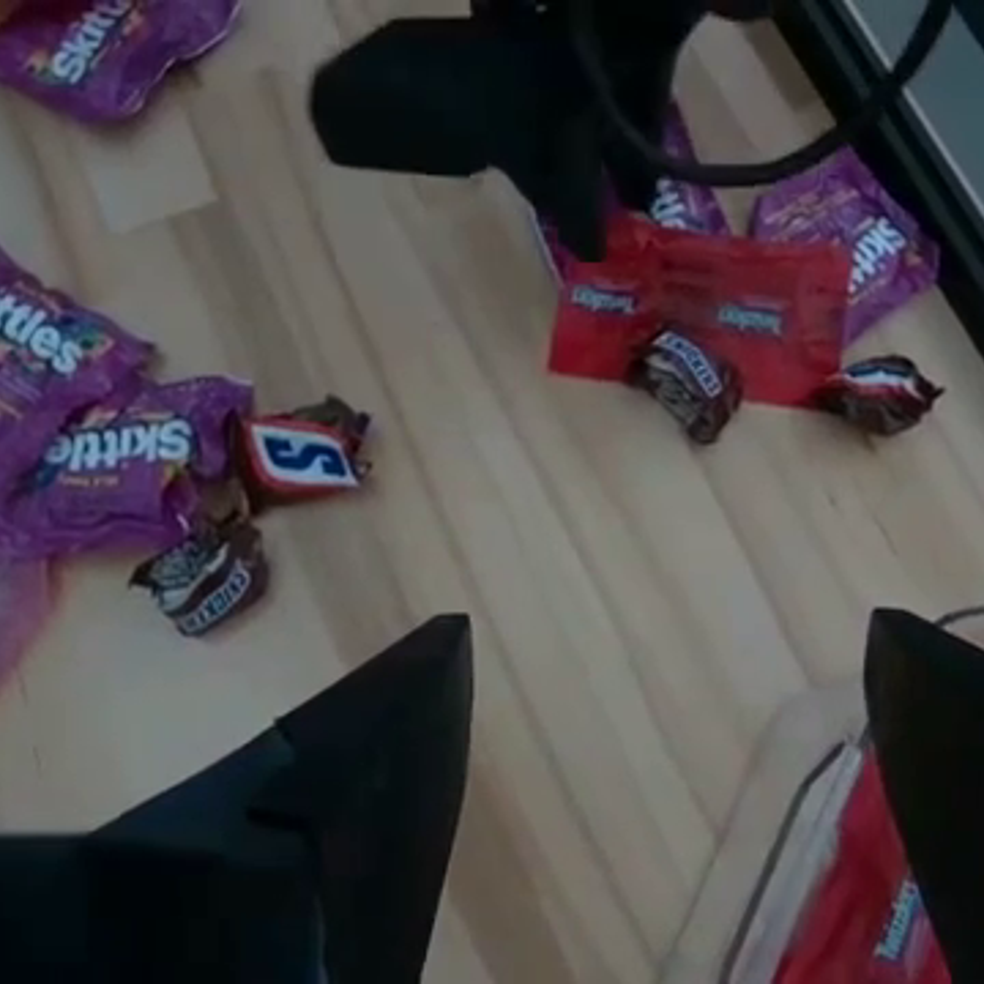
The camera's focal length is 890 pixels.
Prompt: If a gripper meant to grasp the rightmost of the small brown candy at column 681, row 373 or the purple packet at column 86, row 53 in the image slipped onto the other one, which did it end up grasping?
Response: the purple packet

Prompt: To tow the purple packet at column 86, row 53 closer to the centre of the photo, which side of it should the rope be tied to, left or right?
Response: right

